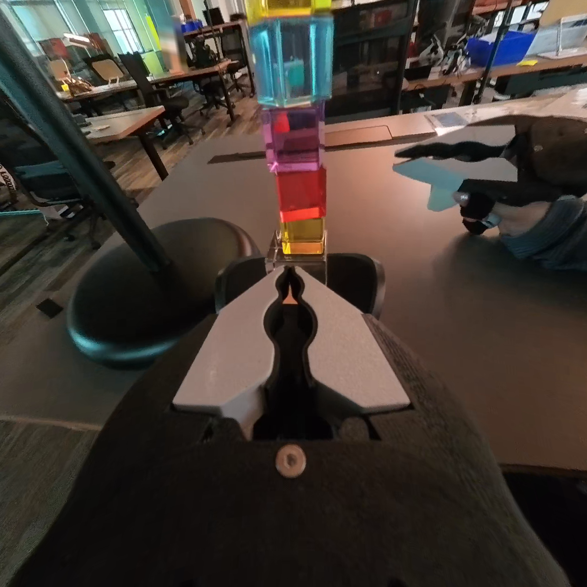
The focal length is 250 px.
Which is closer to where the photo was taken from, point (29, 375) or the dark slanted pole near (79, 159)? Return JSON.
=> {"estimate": "dark slanted pole near (79, 159)"}
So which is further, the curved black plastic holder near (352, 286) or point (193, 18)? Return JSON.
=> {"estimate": "point (193, 18)"}
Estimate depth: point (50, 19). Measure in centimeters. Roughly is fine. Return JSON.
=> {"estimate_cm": 454}
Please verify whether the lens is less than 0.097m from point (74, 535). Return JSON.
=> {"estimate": true}
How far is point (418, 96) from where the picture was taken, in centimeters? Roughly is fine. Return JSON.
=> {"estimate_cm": 147}
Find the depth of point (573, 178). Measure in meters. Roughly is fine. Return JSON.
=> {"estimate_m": 0.20}
